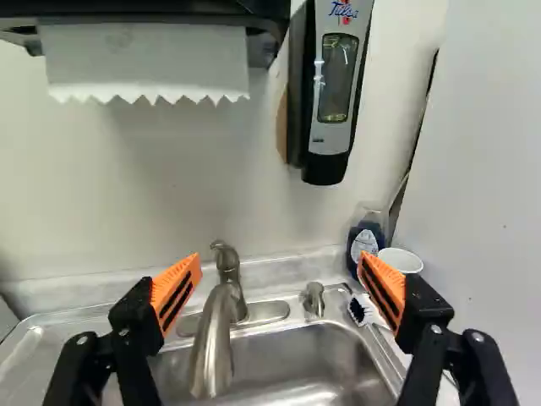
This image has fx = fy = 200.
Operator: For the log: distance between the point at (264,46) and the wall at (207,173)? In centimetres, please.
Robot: approximately 26.4 centimeters
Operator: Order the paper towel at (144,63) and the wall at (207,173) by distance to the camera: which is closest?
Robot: the paper towel
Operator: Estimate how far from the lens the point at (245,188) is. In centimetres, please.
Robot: approximately 46.7 centimeters
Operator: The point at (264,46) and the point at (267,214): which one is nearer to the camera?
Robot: the point at (264,46)
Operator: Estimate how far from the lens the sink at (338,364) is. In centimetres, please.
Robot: approximately 47.4 centimeters
